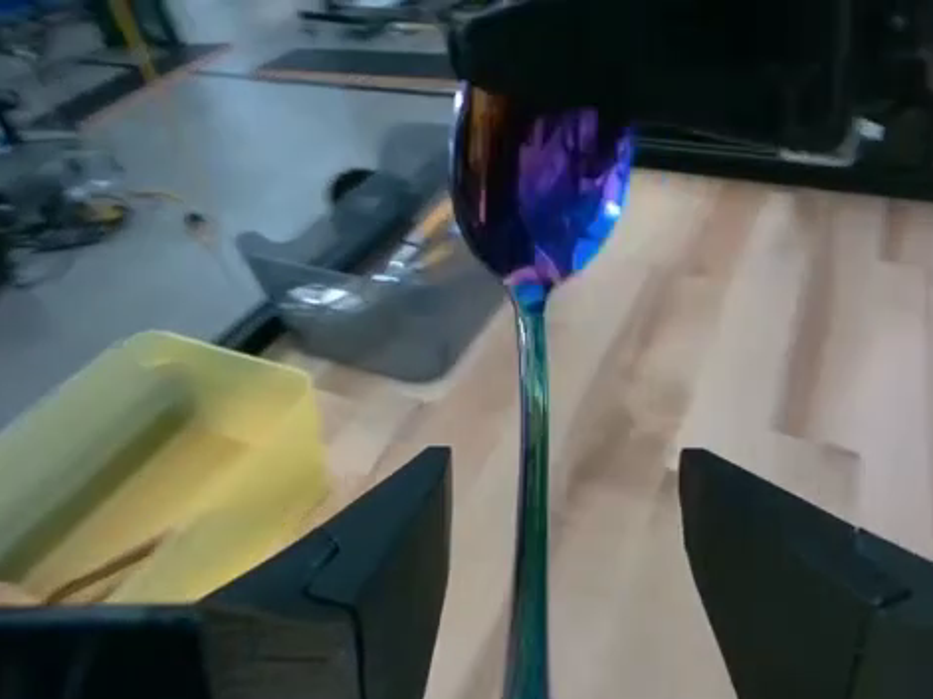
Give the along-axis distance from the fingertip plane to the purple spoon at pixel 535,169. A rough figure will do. 4 centimetres in the pointing direction.
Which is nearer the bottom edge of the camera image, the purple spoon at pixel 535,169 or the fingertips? The fingertips are closer to the bottom edge than the purple spoon at pixel 535,169.
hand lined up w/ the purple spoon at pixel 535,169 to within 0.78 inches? no
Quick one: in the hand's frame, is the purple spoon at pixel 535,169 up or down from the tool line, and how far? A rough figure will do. The gripper should go 5 centimetres up.
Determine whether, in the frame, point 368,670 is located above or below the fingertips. Point 368,670 appears below the fingertips in the frame.
